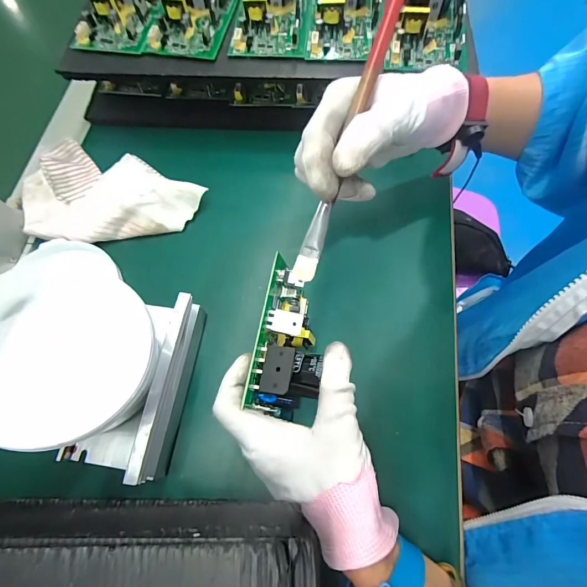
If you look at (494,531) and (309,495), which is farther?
(494,531)

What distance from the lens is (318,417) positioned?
21.1 cm

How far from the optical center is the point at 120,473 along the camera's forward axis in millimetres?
257

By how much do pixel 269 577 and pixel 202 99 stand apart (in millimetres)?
423

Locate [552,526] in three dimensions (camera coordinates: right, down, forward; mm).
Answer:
(135, 121, 180)

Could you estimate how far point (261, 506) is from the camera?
7.82 inches

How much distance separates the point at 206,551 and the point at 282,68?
36.8 centimetres

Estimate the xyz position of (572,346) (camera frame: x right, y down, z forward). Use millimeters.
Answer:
(149, 28, 185)

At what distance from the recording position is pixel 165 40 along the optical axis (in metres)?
0.337

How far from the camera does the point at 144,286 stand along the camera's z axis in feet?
1.031

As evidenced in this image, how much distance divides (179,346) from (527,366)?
239 millimetres

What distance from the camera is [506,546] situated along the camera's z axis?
20.7 cm

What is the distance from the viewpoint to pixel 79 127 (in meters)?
0.389

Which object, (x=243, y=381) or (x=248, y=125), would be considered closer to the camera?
(x=243, y=381)

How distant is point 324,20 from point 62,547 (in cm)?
42.8

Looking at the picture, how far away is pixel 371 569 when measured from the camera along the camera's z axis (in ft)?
0.625

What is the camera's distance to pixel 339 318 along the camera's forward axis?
0.300 m

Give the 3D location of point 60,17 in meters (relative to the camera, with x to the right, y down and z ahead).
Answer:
(-0.504, -0.598, 0.749)

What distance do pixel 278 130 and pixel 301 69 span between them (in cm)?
7.0

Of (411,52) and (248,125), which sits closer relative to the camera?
(411,52)

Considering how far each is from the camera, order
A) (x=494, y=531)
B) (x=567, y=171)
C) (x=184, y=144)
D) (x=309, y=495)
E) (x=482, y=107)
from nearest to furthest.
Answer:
(x=309, y=495) → (x=494, y=531) → (x=482, y=107) → (x=567, y=171) → (x=184, y=144)

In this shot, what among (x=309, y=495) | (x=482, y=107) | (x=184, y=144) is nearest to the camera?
(x=309, y=495)

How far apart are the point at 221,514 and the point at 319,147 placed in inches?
8.69
